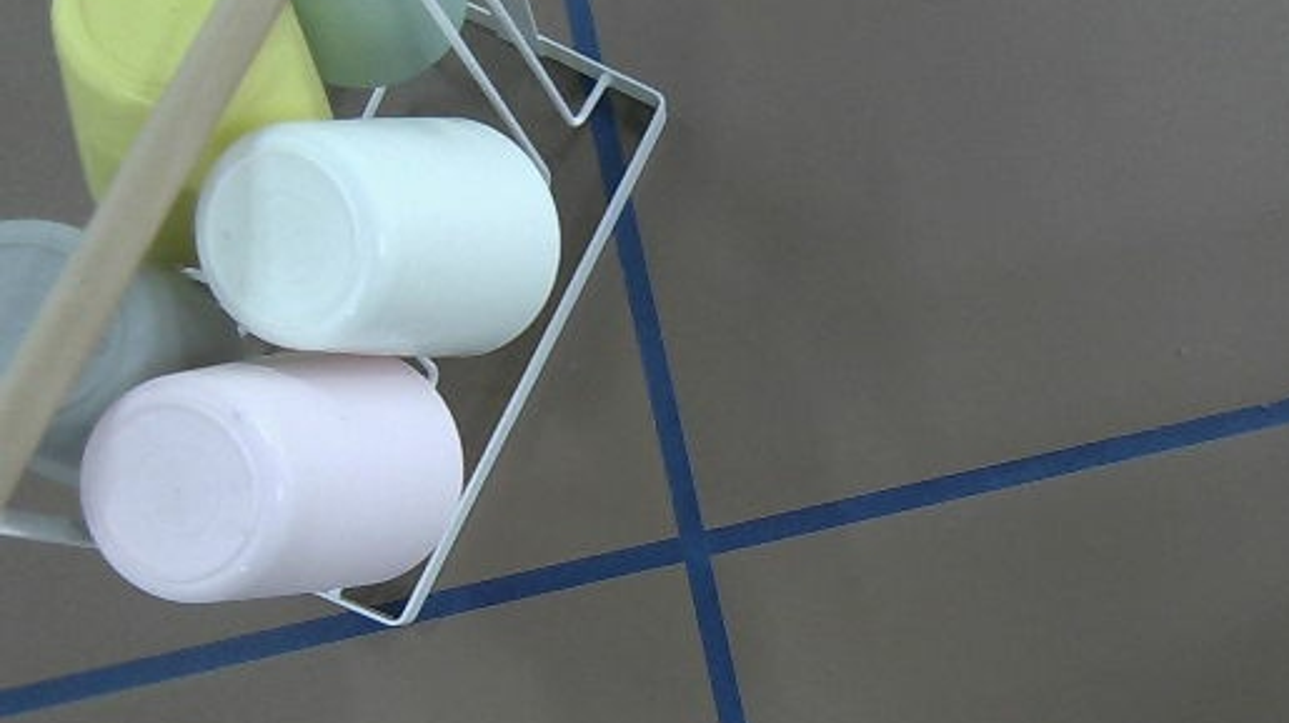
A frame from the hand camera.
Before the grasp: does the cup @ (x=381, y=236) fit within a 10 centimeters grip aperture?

Yes.

